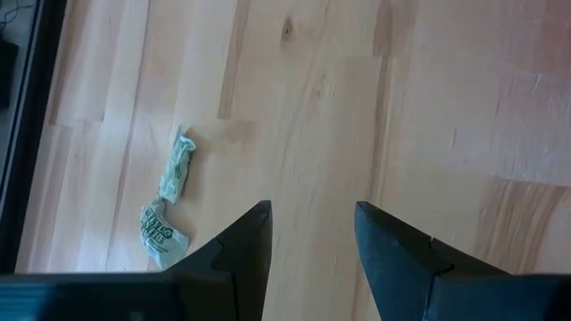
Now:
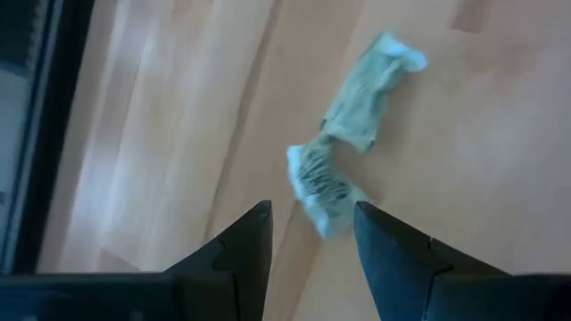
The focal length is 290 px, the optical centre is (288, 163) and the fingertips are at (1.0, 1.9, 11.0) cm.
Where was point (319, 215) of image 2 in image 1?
[154, 252]
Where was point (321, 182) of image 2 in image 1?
[151, 229]
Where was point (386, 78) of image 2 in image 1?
[181, 156]
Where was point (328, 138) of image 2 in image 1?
[161, 199]
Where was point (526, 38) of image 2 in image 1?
[253, 119]
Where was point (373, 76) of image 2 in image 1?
[176, 156]
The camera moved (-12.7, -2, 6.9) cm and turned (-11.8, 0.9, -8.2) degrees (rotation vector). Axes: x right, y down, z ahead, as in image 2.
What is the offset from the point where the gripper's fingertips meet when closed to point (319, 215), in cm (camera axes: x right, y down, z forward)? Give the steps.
Same point in image 1: (154, 252)
Lens distortion: small
Corrected for the turn = (154, 252) rotated by (11.8, -0.9, 8.2) degrees = (146, 171)
Shift in x = 146 - 319 = -173 px
Pixels from centre = 146 - 288 = -142 px
Depth = (focal length * move right - pixels from centre * move ahead) / shift = (290 * (-12.7) - (-142) * 6.9) / (-173) = (-3683 - (-979.8)) / (-173) = -2703.2 / (-173) = 15.6 cm
Right of the camera = (x - centre x) * depth / focal length = (319 - 288) * 15.6 / 290 = 1.7 cm
Down from the camera = (y - centre y) * depth / focal length = (215 - 163) * 15.6 / 290 = 2.8 cm
Offset = (right, down, depth) - fingertips = (1.7, 2.8, 15.6) - (1.0, 1.9, 11.0) = (0.7, 0.9, 4.6) cm
Is that point where the fingertips would close? no
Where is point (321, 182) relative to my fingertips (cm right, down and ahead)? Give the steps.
Same point in image 1: (151, 229)
Lens distortion: small
Corrected for the turn = (151, 229) rotated by (11.8, -0.9, 8.2) degrees = (144, 148)
Shift in x = 144 - 321 = -177 px
Pixels from centre = 144 - 288 = -144 px
Depth = (focal length * move right - pixels from centre * move ahead) / shift = (290 * (-12.7) - (-144) * 6.9) / (-177) = (-3683 - (-993.6)) / (-177) = -2689.4 / (-177) = 15.2 cm
Right of the camera = (x - centre x) * depth / focal length = (321 - 288) * 15.2 / 290 = 1.7 cm
Down from the camera = (y - centre y) * depth / focal length = (182 - 163) * 15.2 / 290 = 1.0 cm
Offset = (right, down, depth) - fingertips = (1.7, 1.0, 15.2) - (1.0, 1.9, 11.0) = (0.7, -0.9, 4.2) cm
Is that point where the fingertips would close? no
